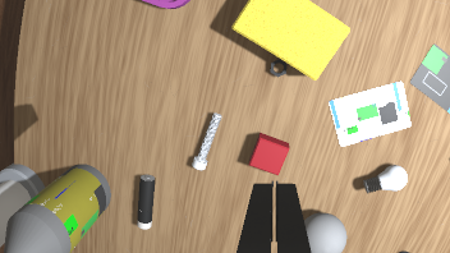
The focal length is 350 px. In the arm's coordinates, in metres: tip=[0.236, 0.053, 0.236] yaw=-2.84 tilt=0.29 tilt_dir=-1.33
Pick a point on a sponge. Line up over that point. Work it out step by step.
Sponge: pixel (290, 27)
Where the gripper would land: (270, 87)
Offset right in the image ~ 0.017 m
Offset up in the image ~ 0.062 m
Image right, in the arm's axes = (cos(yaw), sin(yaw)) = (cos(-2.84), sin(-2.84)) = (-0.955, -0.297)
Image up, in the arm's axes = (-sin(yaw), cos(yaw)) = (0.297, -0.955)
Move = offset right * image right + offset up * image up = 0.017 * (-0.955, -0.297) + 0.062 * (0.297, -0.955) = (0.002, -0.064) m
New position = tip + move = (0.236, 0.053) + (0.002, -0.064) = (0.238, -0.011) m
Length of the move = sqrt(0.002**2 + (-0.064)**2) = 0.064 m
Lined up before the move (within 0.02 m)? 0.064 >= 0.02, so no
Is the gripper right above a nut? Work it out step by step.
Nut: pixel (283, 72)
Where the gripper would land: (270, 87)
Offset right in the image ~ 0.012 m
Offset up in the image ~ 0.017 m
Image right, in the arm's axes = (cos(yaw), sin(yaw)) = (cos(-2.84), sin(-2.84)) = (-0.955, -0.297)
Image up, in the arm's axes = (-sin(yaw), cos(yaw)) = (0.297, -0.955)
Move = offset right * image right + offset up * image up = 0.012 * (-0.955, -0.297) + 0.017 * (0.297, -0.955) = (-0.006, -0.020) m
New position = tip + move = (0.236, 0.053) + (-0.006, -0.020) = (0.230, 0.033) m
Length of the move = sqrt((-0.006)**2 + (-0.020)**2) = 0.021 m
Lined up (within 0.02 m)? 0.021 >= 0.02, so no
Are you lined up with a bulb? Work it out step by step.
Bulb: pixel (387, 180)
Where the gripper would land: (270, 87)
Offset right in the image ~ 0.129 m
Offset up in the image ~ -0.095 m
Image right, in the arm's axes = (cos(yaw), sin(yaw)) = (cos(-2.84), sin(-2.84)) = (-0.955, -0.297)
Image up, in the arm's axes = (-sin(yaw), cos(yaw)) = (0.297, -0.955)
Move = offset right * image right + offset up * image up = 0.129 * (-0.955, -0.297) + (-0.095) * (0.297, -0.955) = (-0.151, 0.052) m
New position = tip + move = (0.236, 0.053) + (-0.151, 0.052) = (0.085, 0.105) m
Length of the move = sqrt((-0.151)**2 + 0.052**2) = 0.160 m
Lined up (within 0.02 m)? 0.160 >= 0.02, so no
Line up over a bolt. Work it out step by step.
Bolt: pixel (207, 142)
Where the gripper would land: (270, 87)
Offset right in the image ~ -0.067 m
Offset up in the image ~ -0.056 m
Image right, in the arm's axes = (cos(yaw), sin(yaw)) = (cos(-2.84), sin(-2.84)) = (-0.955, -0.297)
Image up, in the arm's axes = (-sin(yaw), cos(yaw)) = (0.297, -0.955)
Move = offset right * image right + offset up * image up = -0.067 * (-0.955, -0.297) + (-0.056) * (0.297, -0.955) = (0.047, 0.073) m
New position = tip + move = (0.236, 0.053) + (0.047, 0.073) = (0.283, 0.126) m
Length of the move = sqrt(0.047**2 + 0.073**2) = 0.087 m
Lined up before the move (within 0.02 m)? 0.087 >= 0.02, so no
